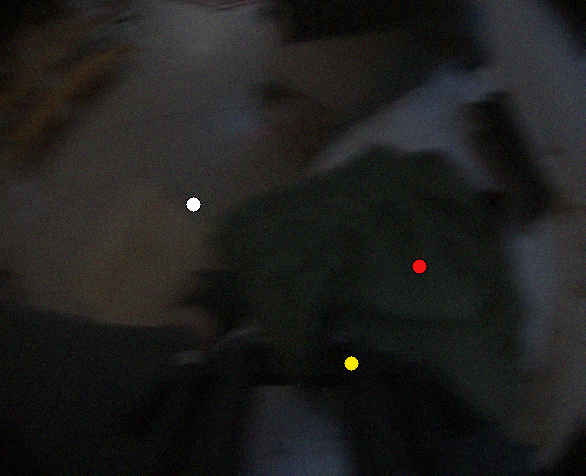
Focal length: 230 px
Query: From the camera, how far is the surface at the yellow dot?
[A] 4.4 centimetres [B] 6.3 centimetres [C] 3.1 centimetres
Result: B
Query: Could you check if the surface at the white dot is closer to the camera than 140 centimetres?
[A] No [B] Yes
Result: B
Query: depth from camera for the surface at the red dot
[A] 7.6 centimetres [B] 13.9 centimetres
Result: B
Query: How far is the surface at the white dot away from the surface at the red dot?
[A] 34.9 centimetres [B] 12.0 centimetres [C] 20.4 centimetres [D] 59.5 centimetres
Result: D
